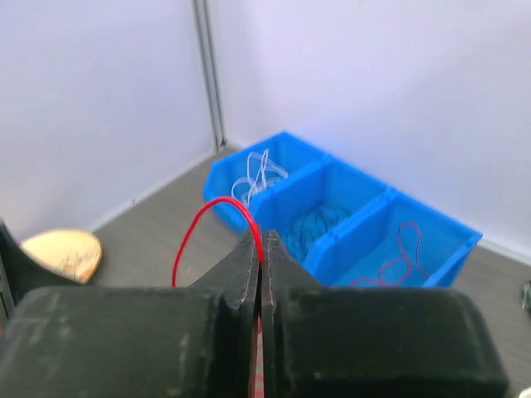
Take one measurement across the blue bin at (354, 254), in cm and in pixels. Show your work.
Real size ~ 22.4 cm
Edge pixels: (329, 239), (479, 239)
Size in pixels = 479 - 329 = 150 px
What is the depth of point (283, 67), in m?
0.73
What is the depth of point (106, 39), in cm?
63.4
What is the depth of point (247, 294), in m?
0.08
